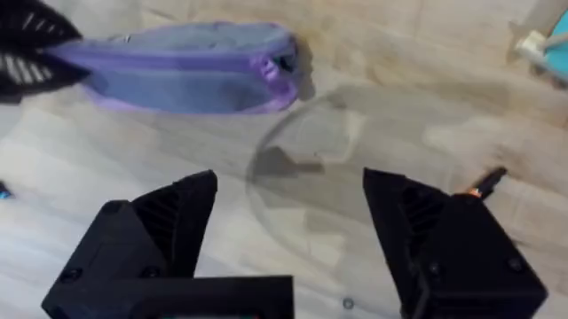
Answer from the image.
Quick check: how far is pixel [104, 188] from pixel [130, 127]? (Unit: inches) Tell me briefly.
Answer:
About 3.0 inches.
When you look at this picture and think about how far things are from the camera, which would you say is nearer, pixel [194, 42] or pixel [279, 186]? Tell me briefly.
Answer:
Pixel [194, 42], it seems.
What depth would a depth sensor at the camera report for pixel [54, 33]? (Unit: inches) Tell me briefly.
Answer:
About 10.0 inches from the camera.
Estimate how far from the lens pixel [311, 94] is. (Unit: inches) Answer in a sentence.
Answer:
I'd say 12.8 inches.
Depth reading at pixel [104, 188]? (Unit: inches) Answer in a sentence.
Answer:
It's about 14.3 inches away.
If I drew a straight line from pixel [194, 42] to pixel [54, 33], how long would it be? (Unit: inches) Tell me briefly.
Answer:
Just about 4.4 inches.
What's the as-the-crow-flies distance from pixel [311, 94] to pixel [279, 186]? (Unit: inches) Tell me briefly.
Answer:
Looks like 4.0 inches.
